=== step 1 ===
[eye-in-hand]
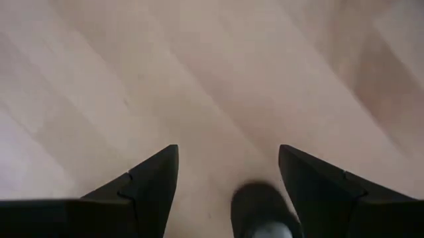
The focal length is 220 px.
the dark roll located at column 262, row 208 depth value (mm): 151
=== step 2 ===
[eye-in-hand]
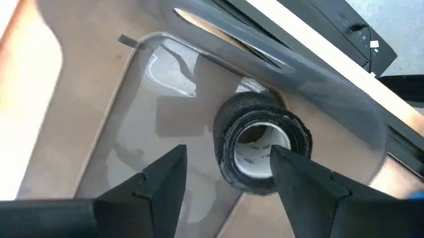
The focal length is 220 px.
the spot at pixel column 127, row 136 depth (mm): 166
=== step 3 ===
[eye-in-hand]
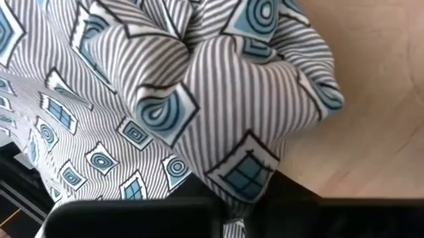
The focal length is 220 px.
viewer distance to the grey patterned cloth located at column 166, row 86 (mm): 69
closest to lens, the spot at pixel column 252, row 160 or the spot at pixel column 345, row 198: spot at pixel column 345, row 198
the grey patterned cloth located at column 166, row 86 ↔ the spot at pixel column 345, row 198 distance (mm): 55
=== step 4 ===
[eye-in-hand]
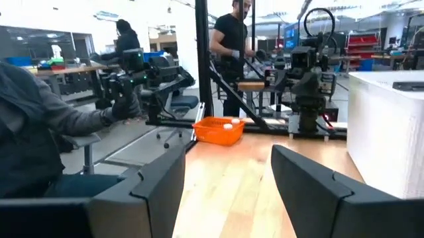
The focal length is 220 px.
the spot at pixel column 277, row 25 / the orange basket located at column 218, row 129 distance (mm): 4321
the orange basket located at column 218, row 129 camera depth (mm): 667
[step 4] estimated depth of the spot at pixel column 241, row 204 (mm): 402
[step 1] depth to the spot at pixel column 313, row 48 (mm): 178
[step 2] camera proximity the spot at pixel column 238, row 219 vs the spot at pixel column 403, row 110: spot at pixel column 403, row 110
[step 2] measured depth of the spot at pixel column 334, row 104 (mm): 154
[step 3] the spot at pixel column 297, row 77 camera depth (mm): 70
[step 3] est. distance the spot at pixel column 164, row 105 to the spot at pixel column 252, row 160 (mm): 32
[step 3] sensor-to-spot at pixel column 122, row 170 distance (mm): 135
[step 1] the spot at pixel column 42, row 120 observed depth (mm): 179
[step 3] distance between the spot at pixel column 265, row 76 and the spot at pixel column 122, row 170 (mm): 110
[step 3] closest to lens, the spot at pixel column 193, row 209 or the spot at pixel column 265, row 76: spot at pixel column 193, row 209
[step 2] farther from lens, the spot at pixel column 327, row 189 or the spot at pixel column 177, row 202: spot at pixel column 177, row 202
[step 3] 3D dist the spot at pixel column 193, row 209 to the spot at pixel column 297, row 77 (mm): 55
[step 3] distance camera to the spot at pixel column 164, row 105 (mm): 67
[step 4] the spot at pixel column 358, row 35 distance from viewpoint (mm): 4407
